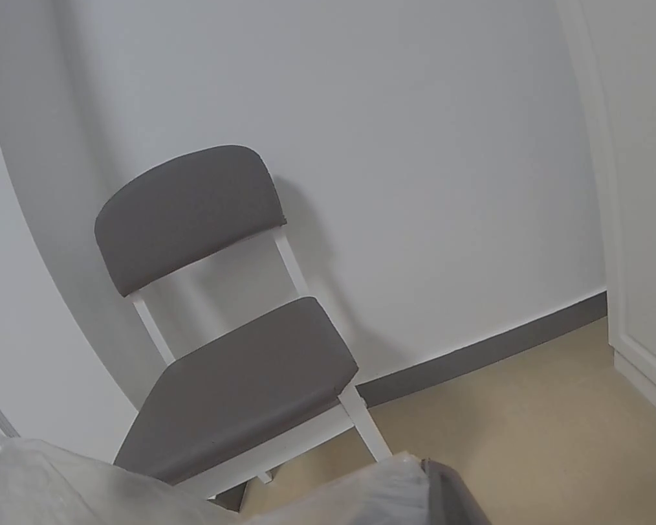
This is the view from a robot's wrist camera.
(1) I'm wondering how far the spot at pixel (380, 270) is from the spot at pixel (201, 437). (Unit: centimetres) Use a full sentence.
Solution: The distance separating the spot at pixel (201, 437) and the spot at pixel (380, 270) is roughly 56.4 cm.
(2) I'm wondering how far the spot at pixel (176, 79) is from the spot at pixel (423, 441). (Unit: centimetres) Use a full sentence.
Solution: The distance separating the spot at pixel (423, 441) and the spot at pixel (176, 79) is roughly 105.3 cm.
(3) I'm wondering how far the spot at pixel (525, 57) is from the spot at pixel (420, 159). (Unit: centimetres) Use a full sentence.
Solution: The distance separating the spot at pixel (420, 159) and the spot at pixel (525, 57) is roughly 36.0 cm.
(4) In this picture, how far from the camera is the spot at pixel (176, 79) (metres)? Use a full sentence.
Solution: From where the picture was taken, the spot at pixel (176, 79) is about 0.739 m away.
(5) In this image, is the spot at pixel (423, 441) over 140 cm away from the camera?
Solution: nope
